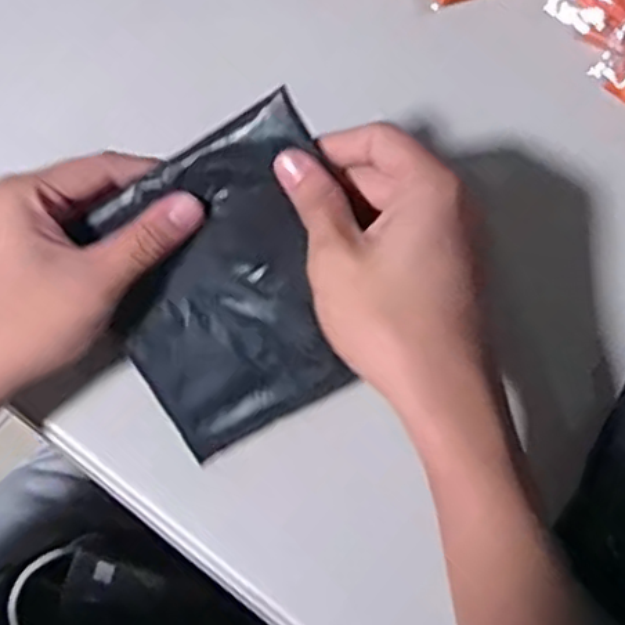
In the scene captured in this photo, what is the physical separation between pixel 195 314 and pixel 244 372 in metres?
0.036

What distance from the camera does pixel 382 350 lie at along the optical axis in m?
0.322

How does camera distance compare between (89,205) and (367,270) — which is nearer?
(367,270)

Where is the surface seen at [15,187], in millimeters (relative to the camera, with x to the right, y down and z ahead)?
(-133, -57, 369)

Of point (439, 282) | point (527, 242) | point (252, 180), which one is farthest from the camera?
point (527, 242)

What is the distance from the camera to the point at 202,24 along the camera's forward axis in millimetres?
553

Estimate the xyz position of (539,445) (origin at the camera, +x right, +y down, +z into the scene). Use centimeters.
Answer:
(11.0, 6.2, 41.0)

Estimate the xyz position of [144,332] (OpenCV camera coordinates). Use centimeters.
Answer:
(-8.0, 0.8, 40.2)

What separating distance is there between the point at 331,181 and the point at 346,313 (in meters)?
0.062

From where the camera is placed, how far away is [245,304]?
0.393 m

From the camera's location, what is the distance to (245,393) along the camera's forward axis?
403mm

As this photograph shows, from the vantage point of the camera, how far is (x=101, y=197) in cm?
38.6

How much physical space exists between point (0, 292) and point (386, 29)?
0.325 meters

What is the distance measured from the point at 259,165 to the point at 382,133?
59mm

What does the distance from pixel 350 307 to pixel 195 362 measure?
0.107 m

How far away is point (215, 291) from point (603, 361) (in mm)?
200

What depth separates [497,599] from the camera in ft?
1.044

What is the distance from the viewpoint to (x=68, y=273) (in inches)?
14.76

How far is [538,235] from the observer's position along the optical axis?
0.456 metres

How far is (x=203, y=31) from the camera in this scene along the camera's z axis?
55.5 cm

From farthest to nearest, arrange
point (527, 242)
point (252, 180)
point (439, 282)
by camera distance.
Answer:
point (527, 242), point (252, 180), point (439, 282)

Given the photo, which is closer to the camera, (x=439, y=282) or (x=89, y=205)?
(x=439, y=282)

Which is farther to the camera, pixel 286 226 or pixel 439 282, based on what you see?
pixel 286 226
